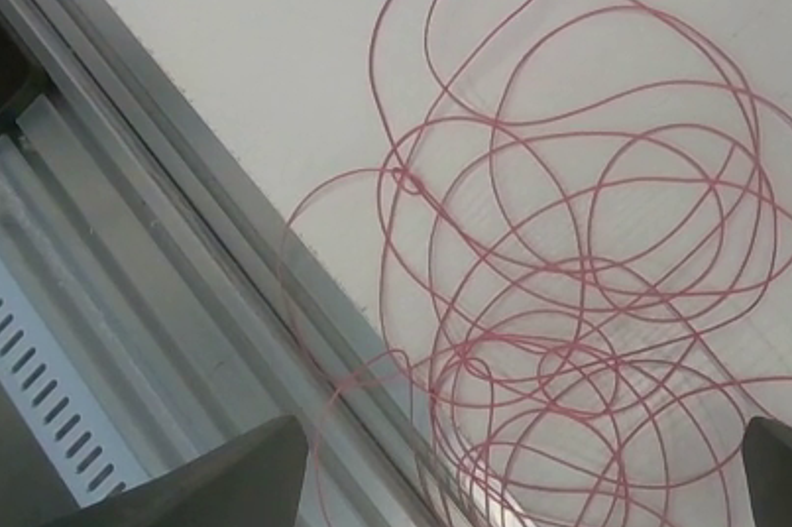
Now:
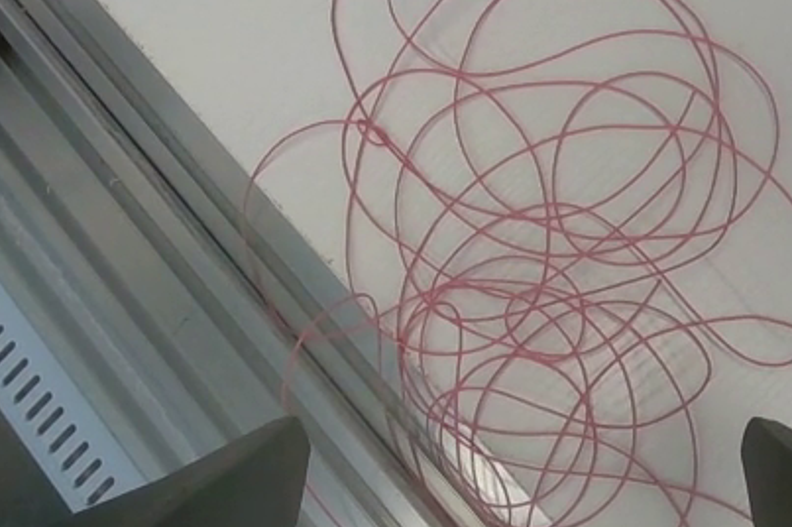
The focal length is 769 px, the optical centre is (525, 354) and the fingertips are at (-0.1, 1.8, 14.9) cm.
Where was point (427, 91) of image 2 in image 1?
[463, 140]
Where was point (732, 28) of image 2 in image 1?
[774, 79]
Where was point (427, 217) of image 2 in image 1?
[461, 267]
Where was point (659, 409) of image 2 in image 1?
[692, 471]
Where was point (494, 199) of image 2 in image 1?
[528, 251]
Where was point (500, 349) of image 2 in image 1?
[531, 403]
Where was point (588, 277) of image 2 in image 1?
[622, 333]
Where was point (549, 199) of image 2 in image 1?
[584, 252]
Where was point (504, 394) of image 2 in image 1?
[534, 450]
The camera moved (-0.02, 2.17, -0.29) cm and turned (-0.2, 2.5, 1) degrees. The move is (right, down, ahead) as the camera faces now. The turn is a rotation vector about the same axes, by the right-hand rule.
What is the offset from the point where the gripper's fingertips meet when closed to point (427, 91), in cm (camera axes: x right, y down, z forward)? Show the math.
Match in image 1: (463, 140)
Lens distortion: small
Without the rotation = (463, 140) rotated by (0.2, -2.5, -1) degrees = (425, 138)
Disparity in y = 138 - 91 = 47 px
Pixels from centre = 138 - 354 = -216 px
Depth = (focal length · move down - pixels from centre · move ahead) / disparity = (769 · 2.17 - (-216) · (-0.29)) / 47 = (1668.73 - 62.64) / 47 = 1606.09 / 47 = 34.2 cm
Right of the camera = (x - centre x) · depth / focal length = (427 - 525) · 34.2 / 769 = -4.4 cm
Down from the camera = (y - centre y) · depth / focal length = (91 - 354) · 34.2 / 769 = -11.7 cm
From the fingertips = (right, down, depth) - fingertips = (-4.4, -11.7, 34.2) - (-0.1, 1.8, 14.9) = (-4.3, -13.5, 19.3) cm
If I closed now, would that point be between the fingertips? no
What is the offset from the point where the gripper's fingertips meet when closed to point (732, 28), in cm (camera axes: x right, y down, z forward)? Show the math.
Match in image 1: (774, 79)
Lens distortion: small
Without the rotation = (774, 79) rotated by (0.2, -2.5, -1) degrees = (733, 76)
Disparity in y = 76 - 28 = 48 px
Pixels from centre = 76 - 354 = -278 px
Depth = (focal length · move down - pixels from centre · move ahead) / disparity = (769 · 2.17 - (-278) · (-0.29)) / 48 = (1668.73 - 80.62) / 48 = 1588.11 / 48 = 33.1 cm
Right of the camera = (x - centre x) · depth / focal length = (732 - 525) · 33.1 / 769 = 8.9 cm
Down from the camera = (y - centre y) · depth / focal length = (28 - 354) · 33.1 / 769 = -14.0 cm
From the fingertips = (right, down, depth) - fingertips = (8.9, -14.0, 33.1) - (-0.1, 1.8, 14.9) = (9.0, -15.8, 18.2) cm
If I closed now, would that point be between the fingertips? no
